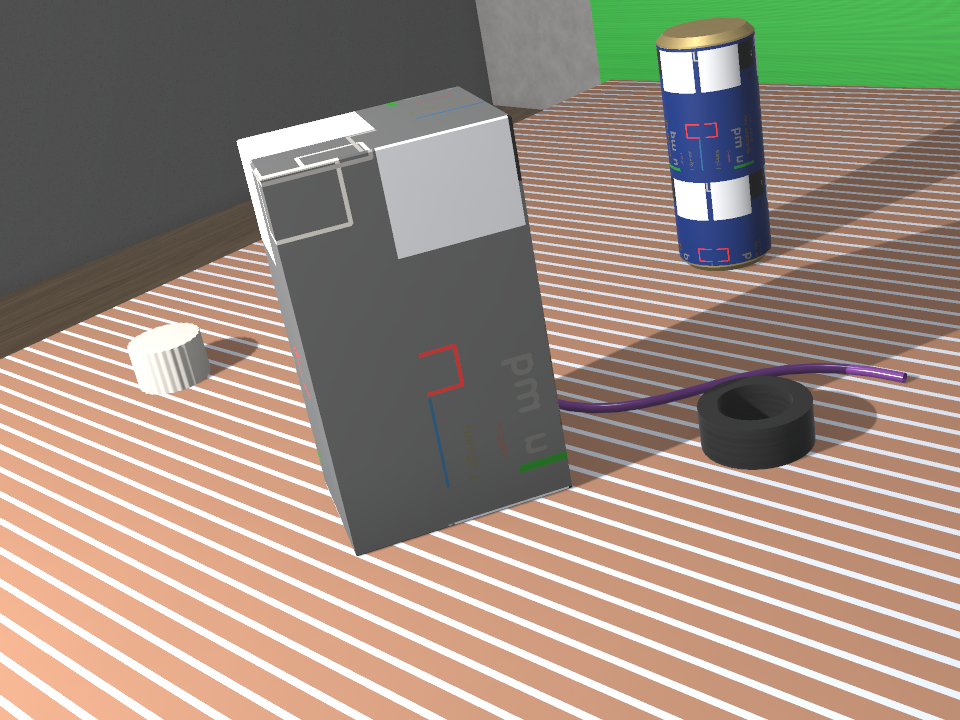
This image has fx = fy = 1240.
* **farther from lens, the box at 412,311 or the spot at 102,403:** the spot at 102,403
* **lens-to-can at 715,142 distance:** 26.6 in
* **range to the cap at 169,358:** 26.9 in
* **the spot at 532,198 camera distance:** 35.2 in
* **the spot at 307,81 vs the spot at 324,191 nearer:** the spot at 324,191
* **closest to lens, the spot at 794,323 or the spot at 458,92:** the spot at 458,92
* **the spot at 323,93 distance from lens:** 163.2 in
